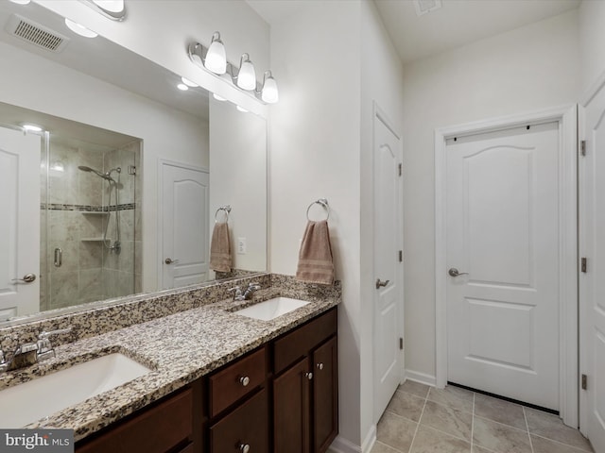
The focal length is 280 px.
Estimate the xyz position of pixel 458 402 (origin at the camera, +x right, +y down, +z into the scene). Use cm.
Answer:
(118, 133, 209)

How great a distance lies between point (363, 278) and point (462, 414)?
1.32 metres

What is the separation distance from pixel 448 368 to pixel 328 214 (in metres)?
1.75

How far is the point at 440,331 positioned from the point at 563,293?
86 cm

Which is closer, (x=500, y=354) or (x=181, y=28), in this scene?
(x=181, y=28)

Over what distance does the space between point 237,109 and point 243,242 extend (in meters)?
0.86

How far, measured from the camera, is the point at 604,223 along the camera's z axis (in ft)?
4.96

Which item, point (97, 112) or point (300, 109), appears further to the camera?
point (300, 109)

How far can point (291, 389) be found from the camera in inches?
49.6

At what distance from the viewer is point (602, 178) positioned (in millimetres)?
1533

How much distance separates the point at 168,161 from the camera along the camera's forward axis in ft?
4.67

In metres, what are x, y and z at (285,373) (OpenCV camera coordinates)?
(-0.07, 0.65, 1.23)

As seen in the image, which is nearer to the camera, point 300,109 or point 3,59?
point 3,59

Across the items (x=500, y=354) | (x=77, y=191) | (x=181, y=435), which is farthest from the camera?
(x=500, y=354)

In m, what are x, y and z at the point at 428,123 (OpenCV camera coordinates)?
(1.07, -0.88, 2.35)

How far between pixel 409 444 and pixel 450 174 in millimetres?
1948

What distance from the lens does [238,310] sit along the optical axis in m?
1.50

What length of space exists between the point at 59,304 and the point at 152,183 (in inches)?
24.3

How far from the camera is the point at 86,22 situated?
110 centimetres

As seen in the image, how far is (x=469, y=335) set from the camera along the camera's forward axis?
2236mm

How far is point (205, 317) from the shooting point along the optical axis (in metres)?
1.31

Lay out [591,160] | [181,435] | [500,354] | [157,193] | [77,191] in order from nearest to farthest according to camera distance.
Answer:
[181,435]
[77,191]
[157,193]
[591,160]
[500,354]

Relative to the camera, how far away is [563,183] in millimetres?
1880
